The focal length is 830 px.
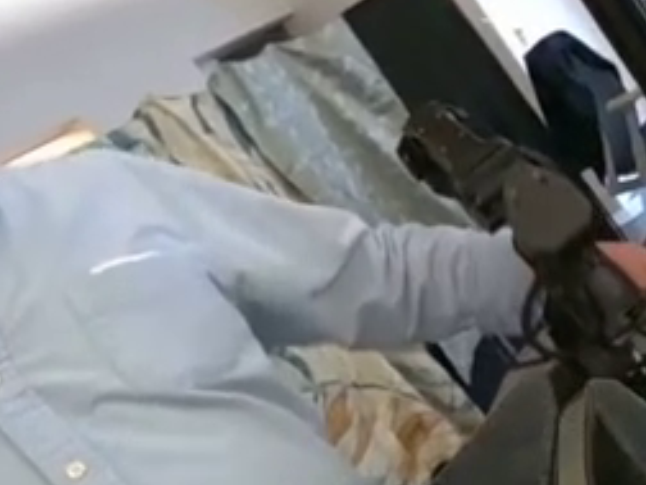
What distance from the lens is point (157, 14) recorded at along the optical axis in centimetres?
406.4

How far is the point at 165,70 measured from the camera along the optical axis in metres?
3.932

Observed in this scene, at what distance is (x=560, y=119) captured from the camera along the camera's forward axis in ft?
10.554

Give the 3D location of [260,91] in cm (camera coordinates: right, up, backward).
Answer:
(-21.3, 55.8, -323.2)

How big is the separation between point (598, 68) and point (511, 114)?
39.8 centimetres

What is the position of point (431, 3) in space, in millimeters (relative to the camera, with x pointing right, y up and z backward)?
(464, 1000, -3513)

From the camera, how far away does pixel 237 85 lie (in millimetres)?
3173

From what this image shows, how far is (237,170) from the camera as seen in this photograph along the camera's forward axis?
9.659ft

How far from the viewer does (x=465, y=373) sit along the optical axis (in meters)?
3.332

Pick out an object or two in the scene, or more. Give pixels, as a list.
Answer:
- light blue shirt (29, 404)

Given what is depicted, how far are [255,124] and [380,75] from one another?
73.8 cm

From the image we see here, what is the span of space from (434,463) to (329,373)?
49.9 centimetres

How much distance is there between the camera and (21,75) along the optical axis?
12.014 feet

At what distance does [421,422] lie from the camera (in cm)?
293.4
